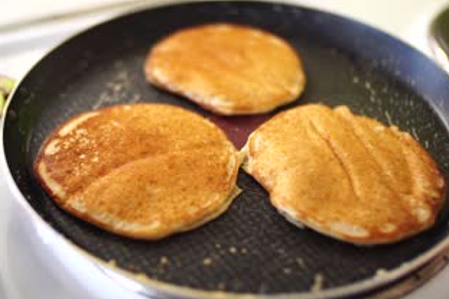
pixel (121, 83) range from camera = 54.6 centimetres
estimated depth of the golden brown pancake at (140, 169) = 47.1 centimetres
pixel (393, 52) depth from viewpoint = 54.7 centimetres
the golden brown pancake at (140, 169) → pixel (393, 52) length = 17.4 centimetres
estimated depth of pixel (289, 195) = 45.5 centimetres
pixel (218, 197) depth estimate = 45.8 centimetres
